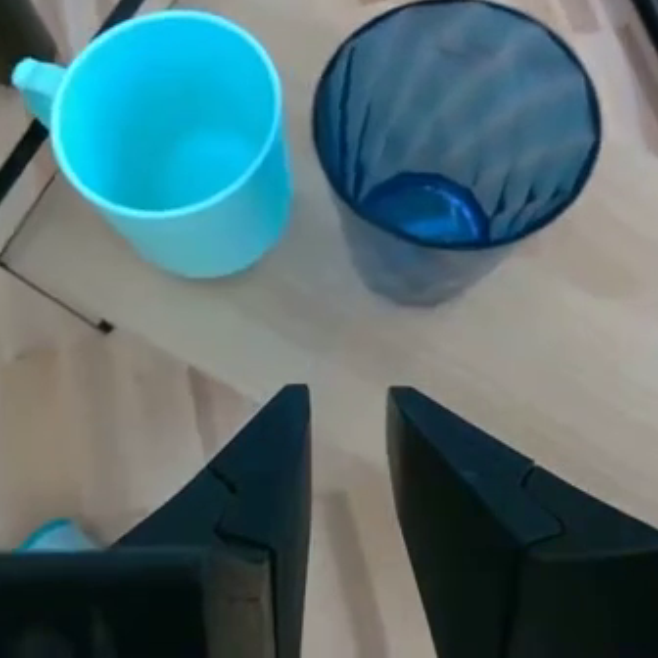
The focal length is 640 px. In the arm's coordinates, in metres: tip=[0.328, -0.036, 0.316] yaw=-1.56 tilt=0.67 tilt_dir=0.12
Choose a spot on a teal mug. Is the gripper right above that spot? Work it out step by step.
Teal mug: at (159, 110)
Where the gripper would land: (364, 482)
Error right in the picture: about -0.085 m
Error up in the picture: about 0.153 m
Picture right, in the arm's axes = (cos(yaw), sin(yaw)) = (cos(-1.56), sin(-1.56)) = (0.011, -1.000)
Picture up, in the arm's axes = (-sin(yaw), cos(yaw)) = (1.000, 0.011)
Move = error right * picture right + error up * picture up = -0.085 * (0.011, -1.000) + 0.153 * (1.000, 0.011) = (0.152, 0.087) m
Goal = tip + move = (0.328, -0.036) + (0.152, 0.087) = (0.480, 0.051) m
Distance to move = sqrt(0.152^2 + 0.087^2) = 0.175 m
Lined up (within 0.02 m)? 0.175 >= 0.02, so no
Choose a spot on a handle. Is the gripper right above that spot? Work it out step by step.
Handle: at (38, 77)
Where the gripper would land: (364, 482)
Error right in the picture: about -0.125 m
Error up in the picture: about 0.149 m
Picture right, in the arm's axes = (cos(yaw), sin(yaw)) = (cos(-1.56), sin(-1.56)) = (0.011, -1.000)
Picture up, in the arm's axes = (-sin(yaw), cos(yaw)) = (1.000, 0.011)
Move = error right * picture right + error up * picture up = -0.125 * (0.011, -1.000) + 0.149 * (1.000, 0.011) = (0.148, 0.127) m
Goal = tip + move = (0.328, -0.036) + (0.148, 0.127) = (0.476, 0.091) m
Distance to move = sqrt(0.148^2 + 0.127^2) = 0.195 m
Lined up (within 0.02 m)? 0.195 >= 0.02, so no
